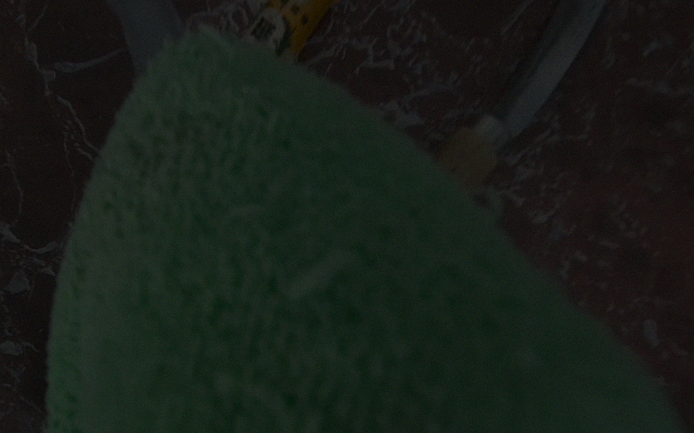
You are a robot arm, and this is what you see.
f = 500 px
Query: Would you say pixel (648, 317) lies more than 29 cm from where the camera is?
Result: No
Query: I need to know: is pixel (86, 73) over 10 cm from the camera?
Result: Yes
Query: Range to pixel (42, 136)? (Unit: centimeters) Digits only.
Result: 22.6
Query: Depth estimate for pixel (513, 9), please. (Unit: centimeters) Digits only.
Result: 22.7
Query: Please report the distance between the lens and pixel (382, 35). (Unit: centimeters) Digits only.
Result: 22.7
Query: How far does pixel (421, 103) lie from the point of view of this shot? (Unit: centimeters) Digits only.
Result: 22.7
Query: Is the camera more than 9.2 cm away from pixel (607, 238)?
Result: Yes
